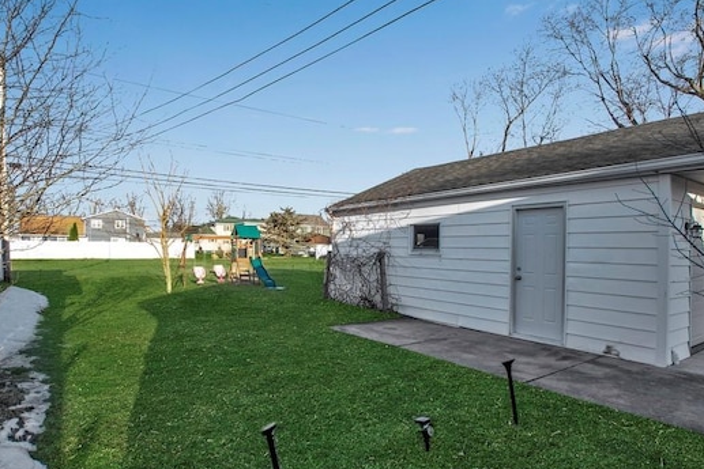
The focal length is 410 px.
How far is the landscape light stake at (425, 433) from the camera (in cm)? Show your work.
Edge pixels: (416, 416), (429, 451)
Physical size ≈ 25.2 cm
Size in the image = √((429 - 416)² + (451 - 416)²) = 37 px
Distance from the camera = focal length · physical size / size in the image = 410 · 25.2 / 37 = 279.2 cm
